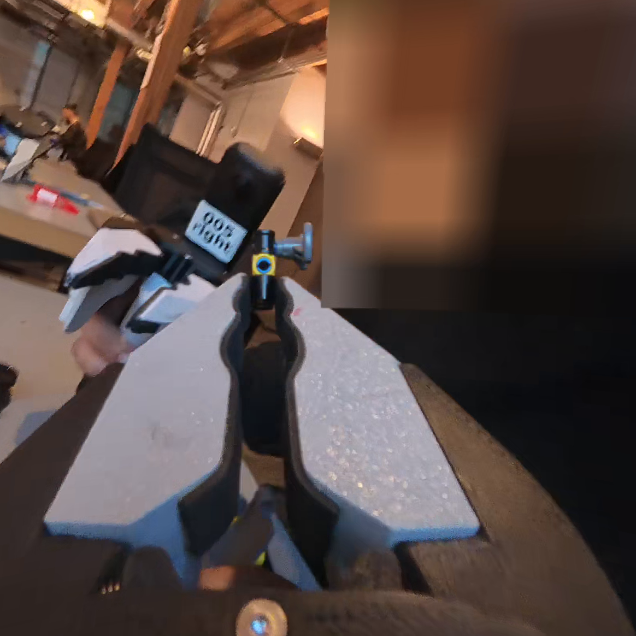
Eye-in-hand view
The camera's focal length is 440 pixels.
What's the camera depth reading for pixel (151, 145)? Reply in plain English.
From the viewpoint of this photo, pixel (151, 145) is 1274 millimetres away.
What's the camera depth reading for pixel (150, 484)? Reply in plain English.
From the viewpoint of this photo, pixel (150, 484) is 67 millimetres away.
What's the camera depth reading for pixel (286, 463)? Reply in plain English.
From the viewpoint of this photo, pixel (286, 463) is 78 millimetres away.
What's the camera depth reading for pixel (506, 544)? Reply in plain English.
From the viewpoint of this photo, pixel (506, 544) is 66 millimetres away.
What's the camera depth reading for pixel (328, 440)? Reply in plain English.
From the viewpoint of this photo, pixel (328, 440) is 78 millimetres away.
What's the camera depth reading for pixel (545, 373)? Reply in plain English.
From the viewpoint of this photo, pixel (545, 373) is 284 millimetres away.
